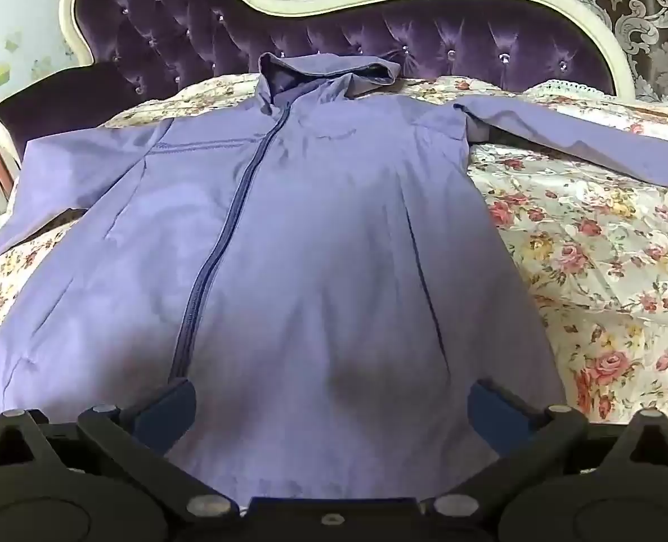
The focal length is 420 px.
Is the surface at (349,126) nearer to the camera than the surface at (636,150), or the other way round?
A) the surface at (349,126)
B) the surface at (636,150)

B)

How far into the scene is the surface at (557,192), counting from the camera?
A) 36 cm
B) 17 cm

A)

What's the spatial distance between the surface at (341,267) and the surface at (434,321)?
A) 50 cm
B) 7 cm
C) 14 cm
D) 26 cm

B)

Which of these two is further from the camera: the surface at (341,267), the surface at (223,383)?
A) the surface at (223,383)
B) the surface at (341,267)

B)

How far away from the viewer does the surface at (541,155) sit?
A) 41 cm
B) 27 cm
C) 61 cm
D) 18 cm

A)

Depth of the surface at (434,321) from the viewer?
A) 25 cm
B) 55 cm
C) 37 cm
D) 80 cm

A)

